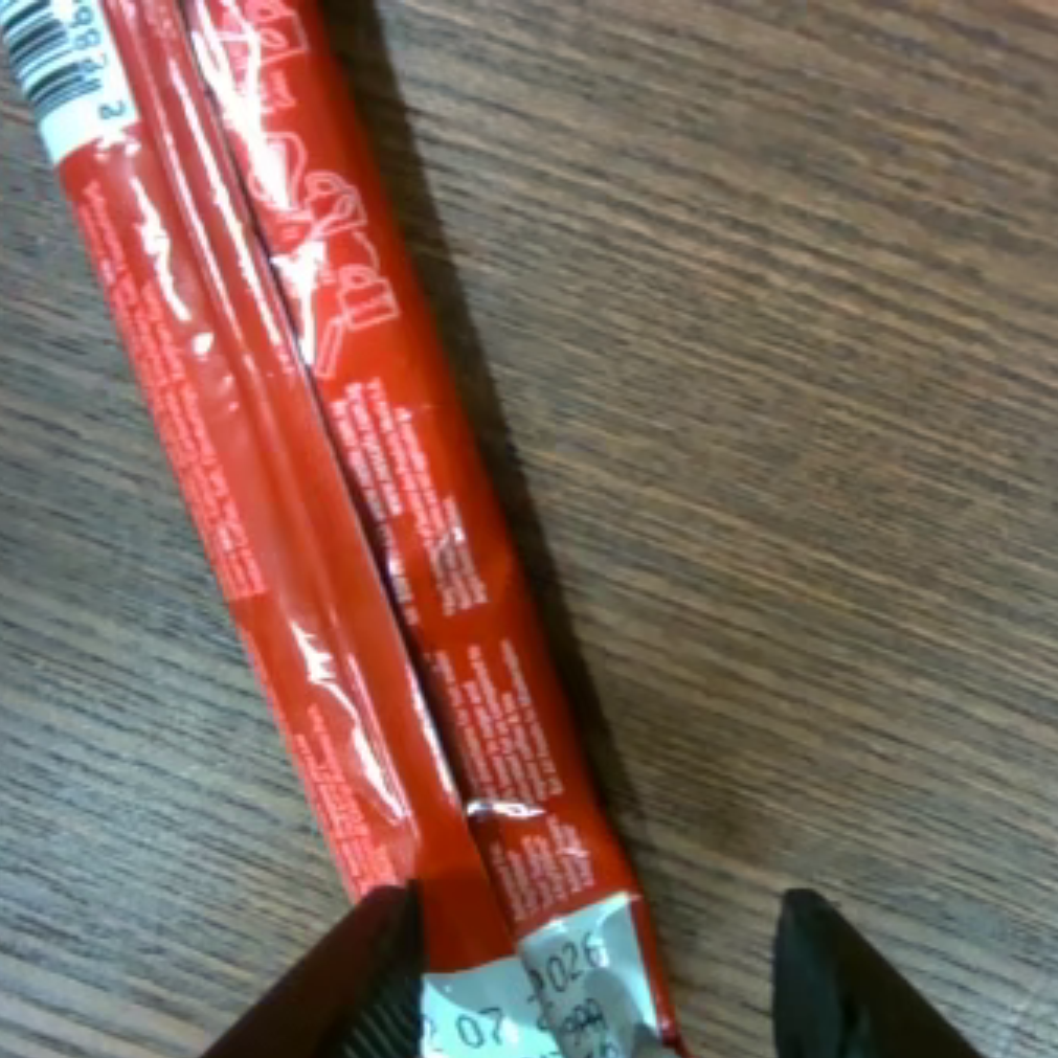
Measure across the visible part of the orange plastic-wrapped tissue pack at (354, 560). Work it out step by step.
Physical span ≈ 2.7 cm
Edges: (231, 607), (498, 506)
Span in the image = √((498 − 231)² + (607 − 506)²) = 285 px
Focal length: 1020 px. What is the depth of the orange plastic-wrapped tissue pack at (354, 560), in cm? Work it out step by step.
Depth = focal length × physical span / span in the image = 1020 × 2.7 / 285 = 9.7 cm
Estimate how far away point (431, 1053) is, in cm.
10.2
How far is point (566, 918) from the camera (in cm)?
9.9
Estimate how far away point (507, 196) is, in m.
0.096
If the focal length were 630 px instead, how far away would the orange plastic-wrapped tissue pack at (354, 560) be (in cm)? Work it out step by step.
Depth = focal length × physical span / span in the image = 630 × 2.7 / 285 = 6.0 cm
